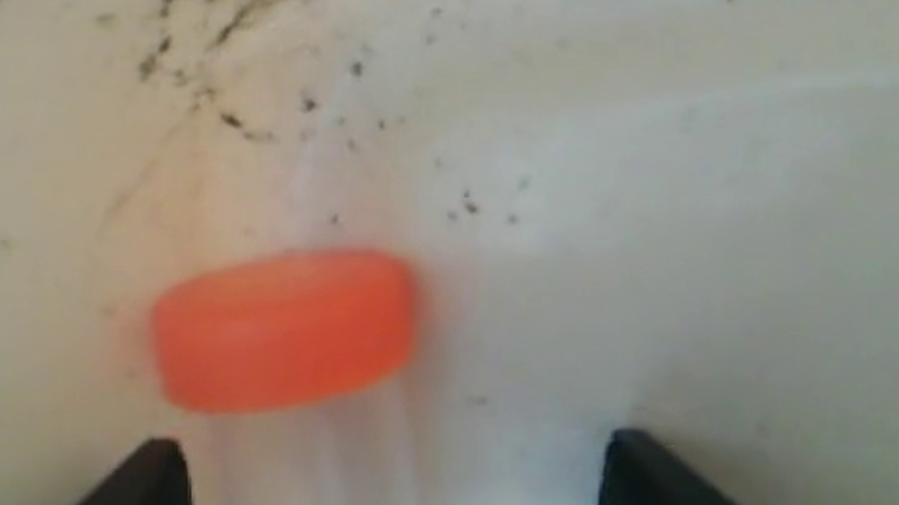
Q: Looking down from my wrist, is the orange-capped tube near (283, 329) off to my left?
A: yes
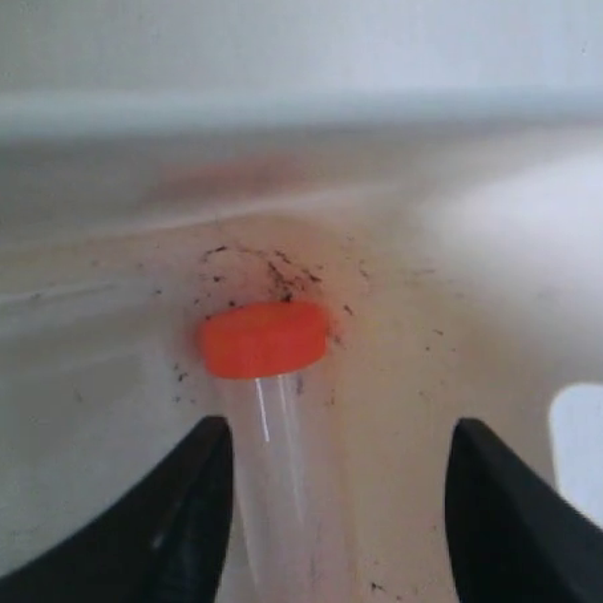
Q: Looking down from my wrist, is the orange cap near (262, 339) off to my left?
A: yes
